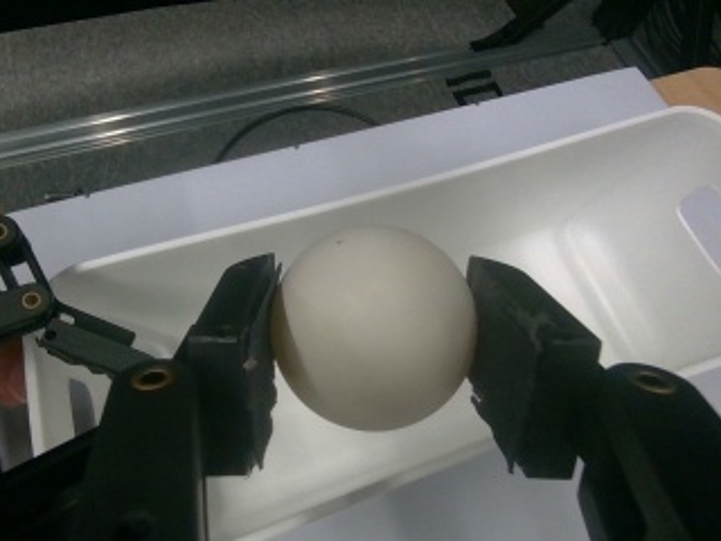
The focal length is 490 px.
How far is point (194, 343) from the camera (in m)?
0.074
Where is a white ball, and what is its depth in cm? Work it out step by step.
Location: (372, 309)
Edge pixels: (273, 329), (476, 329)
Apparent size = 476 − 273 = 203 px
True size ≈ 3.7 cm
Distance from the camera = focal length × true size / apparent size = 490 × 3.7 / 203 = 8.9 cm
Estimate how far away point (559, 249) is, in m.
0.276
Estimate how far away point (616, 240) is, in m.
0.261
